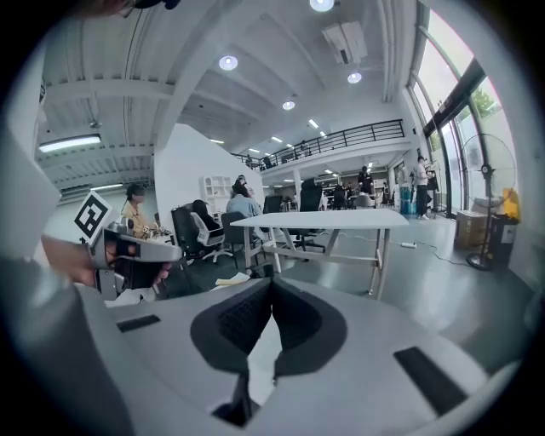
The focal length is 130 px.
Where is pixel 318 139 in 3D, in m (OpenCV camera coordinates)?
(2.179, -3.683, 5.367)

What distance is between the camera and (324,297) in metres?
0.07

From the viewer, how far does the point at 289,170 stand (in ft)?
20.41

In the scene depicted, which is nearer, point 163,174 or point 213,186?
point 163,174

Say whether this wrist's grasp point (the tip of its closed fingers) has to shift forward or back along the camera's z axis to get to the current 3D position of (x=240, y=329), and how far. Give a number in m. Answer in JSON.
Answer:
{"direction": "back", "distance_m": 0.040}

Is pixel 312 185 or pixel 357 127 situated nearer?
pixel 312 185

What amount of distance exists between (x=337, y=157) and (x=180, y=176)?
5.70 metres

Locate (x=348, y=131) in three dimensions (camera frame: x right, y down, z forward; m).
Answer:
(3.341, -3.767, 4.579)

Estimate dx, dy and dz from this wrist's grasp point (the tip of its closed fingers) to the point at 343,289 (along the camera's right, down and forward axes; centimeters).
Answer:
(67.5, 63.0, 92.7)

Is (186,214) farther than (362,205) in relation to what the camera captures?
No

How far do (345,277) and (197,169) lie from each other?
4063mm

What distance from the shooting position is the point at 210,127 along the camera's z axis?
564.4 cm

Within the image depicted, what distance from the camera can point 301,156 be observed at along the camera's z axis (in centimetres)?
614.1

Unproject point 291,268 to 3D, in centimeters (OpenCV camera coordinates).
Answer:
(23.9, 66.0, 156.4)

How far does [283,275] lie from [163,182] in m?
2.98

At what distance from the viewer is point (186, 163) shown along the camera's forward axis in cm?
290.4

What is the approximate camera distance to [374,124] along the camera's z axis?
371.9cm

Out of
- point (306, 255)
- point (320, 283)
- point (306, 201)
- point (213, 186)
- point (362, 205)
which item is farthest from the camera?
point (213, 186)

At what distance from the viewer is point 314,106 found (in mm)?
4796

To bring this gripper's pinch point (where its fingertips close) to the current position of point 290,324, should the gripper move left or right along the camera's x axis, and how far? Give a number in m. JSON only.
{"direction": "right", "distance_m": 0.020}

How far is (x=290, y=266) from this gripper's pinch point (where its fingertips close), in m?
1.64

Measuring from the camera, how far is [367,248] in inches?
66.22

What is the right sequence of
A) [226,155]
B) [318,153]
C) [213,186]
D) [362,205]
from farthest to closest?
[318,153] → [226,155] → [213,186] → [362,205]

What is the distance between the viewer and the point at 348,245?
188.8 cm

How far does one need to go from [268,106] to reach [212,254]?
674.7cm

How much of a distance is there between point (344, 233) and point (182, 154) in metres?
4.37

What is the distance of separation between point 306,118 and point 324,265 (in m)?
6.89
